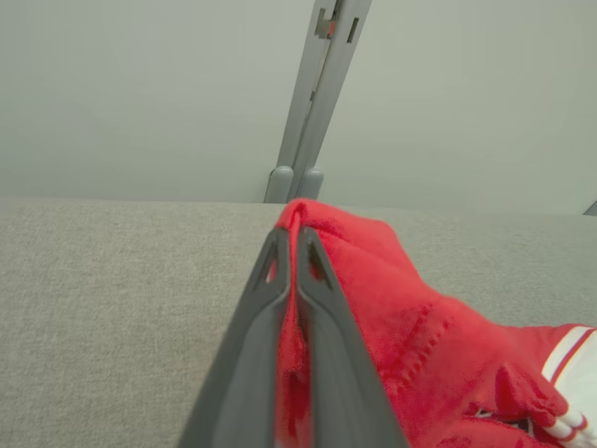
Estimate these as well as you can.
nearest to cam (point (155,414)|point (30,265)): Point (155,414)
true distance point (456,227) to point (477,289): 105 mm
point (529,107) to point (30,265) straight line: 843 mm
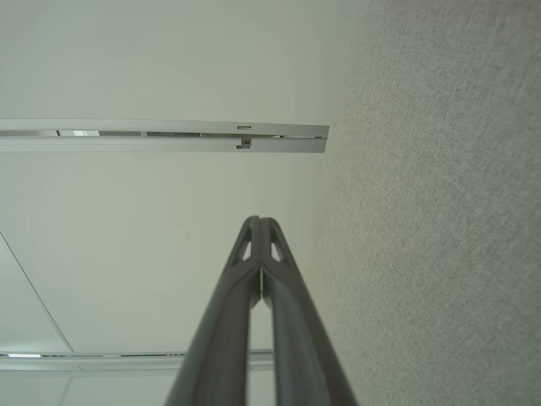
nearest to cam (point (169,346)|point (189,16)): Point (189,16)
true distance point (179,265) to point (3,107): 645 mm
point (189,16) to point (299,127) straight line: 349 mm
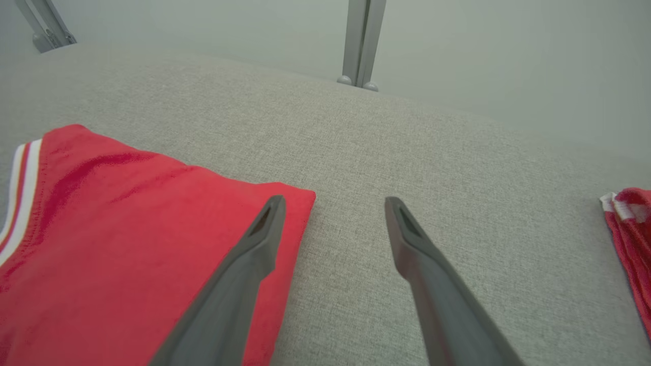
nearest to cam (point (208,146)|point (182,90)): Point (208,146)
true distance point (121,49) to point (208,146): 335 mm
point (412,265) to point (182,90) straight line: 346 mm
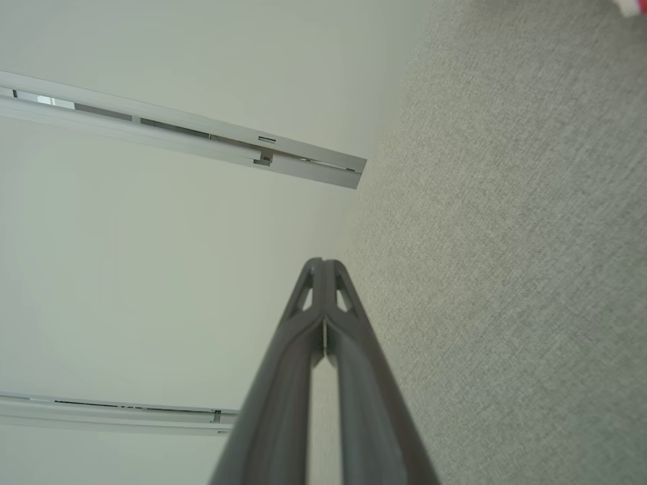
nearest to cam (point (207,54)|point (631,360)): Point (631,360)
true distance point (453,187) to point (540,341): 108 mm
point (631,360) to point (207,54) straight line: 600 mm
